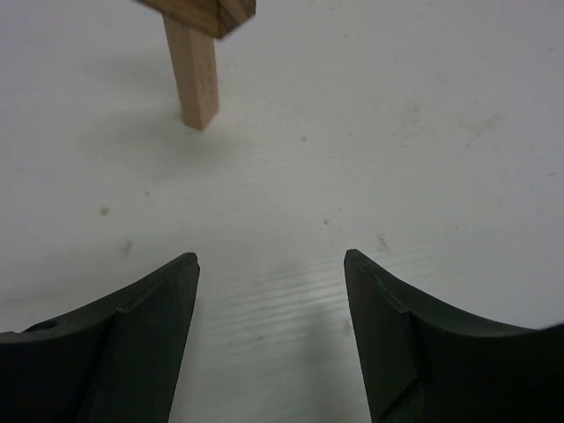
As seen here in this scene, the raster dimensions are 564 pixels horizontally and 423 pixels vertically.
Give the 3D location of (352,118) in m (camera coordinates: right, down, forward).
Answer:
(0.049, -0.068, 0.248)

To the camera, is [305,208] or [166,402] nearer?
[166,402]

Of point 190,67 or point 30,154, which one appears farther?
point 30,154

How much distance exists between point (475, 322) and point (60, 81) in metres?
0.289

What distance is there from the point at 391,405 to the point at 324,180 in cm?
14.9

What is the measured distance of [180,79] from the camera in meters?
0.201

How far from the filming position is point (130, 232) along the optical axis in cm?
19.1

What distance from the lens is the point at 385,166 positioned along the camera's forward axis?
228 mm

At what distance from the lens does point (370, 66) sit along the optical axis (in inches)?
11.02

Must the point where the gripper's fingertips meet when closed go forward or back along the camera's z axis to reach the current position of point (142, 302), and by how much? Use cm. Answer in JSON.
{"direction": "back", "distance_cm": 5.8}

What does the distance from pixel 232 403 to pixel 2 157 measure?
198 millimetres

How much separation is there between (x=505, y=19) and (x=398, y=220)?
273 millimetres

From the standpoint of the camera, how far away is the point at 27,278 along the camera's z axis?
17.4 cm

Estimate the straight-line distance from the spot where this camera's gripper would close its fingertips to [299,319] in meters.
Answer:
0.044

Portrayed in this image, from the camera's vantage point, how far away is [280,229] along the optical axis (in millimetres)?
199

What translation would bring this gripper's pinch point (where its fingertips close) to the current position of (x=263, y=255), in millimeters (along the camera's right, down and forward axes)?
(-6, 3, 41)

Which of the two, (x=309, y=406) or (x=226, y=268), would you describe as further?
(x=226, y=268)

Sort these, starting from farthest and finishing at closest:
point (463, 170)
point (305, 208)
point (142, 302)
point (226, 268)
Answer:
point (463, 170) > point (305, 208) > point (226, 268) > point (142, 302)

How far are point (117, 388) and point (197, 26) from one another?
0.487 feet

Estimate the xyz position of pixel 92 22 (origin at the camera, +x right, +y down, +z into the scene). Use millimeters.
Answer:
(-156, -157, 282)

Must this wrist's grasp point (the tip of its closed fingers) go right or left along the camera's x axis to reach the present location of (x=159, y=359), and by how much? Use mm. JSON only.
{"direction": "left", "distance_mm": 32}

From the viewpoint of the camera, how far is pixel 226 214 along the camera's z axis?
7.92 inches

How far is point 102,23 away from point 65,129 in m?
0.118

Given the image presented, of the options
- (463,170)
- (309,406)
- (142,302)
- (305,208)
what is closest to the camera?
(142,302)

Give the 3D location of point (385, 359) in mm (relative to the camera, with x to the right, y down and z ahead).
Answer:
(27, 38, 90)

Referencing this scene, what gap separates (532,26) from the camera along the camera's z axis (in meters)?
0.332

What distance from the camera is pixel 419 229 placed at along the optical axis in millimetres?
206
